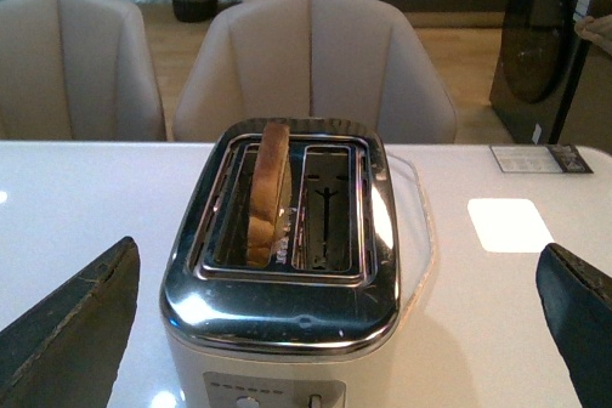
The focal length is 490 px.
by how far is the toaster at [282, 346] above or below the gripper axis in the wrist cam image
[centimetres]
16 cm down.
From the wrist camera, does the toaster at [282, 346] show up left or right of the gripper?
Left.
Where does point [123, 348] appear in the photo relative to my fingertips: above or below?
Below.
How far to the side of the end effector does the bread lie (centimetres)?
3 cm left.
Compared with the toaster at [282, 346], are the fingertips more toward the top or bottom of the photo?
Top.
